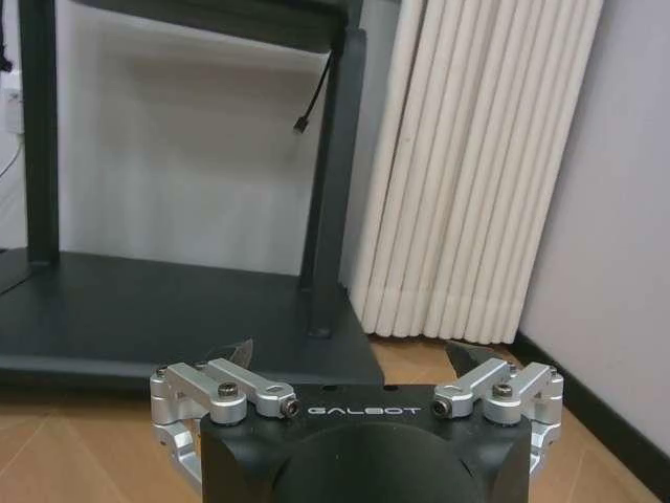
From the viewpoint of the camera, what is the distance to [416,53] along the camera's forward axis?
73.7cm

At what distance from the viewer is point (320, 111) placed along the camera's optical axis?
2.861 ft

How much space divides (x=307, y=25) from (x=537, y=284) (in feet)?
2.215

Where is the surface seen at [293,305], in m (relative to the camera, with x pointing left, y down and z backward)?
(0.067, 0.099, -0.790)

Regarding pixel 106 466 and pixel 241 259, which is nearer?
pixel 106 466

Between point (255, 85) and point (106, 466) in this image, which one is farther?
point (255, 85)

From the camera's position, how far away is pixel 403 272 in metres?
0.820

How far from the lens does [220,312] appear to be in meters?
0.710

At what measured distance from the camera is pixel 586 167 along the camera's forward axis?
0.759 metres

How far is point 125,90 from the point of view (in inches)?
32.46

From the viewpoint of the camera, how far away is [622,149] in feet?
2.255

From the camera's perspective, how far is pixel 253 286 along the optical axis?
2.780 ft

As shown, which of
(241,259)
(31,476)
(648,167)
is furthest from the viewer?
(241,259)

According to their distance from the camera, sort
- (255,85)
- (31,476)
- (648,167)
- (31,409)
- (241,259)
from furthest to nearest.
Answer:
(241,259) > (255,85) > (648,167) > (31,409) > (31,476)

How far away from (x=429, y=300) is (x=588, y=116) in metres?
0.463

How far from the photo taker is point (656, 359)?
1.949ft

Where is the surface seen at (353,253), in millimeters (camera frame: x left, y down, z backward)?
(-57, -2, -926)

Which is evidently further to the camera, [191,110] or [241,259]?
[241,259]

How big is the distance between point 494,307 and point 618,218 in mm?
283

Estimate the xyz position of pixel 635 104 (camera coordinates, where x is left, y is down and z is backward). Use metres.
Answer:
(-0.513, -0.250, -0.671)

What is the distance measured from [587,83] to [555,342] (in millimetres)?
505

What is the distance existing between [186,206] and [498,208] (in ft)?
2.156

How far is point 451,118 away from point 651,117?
30.9cm
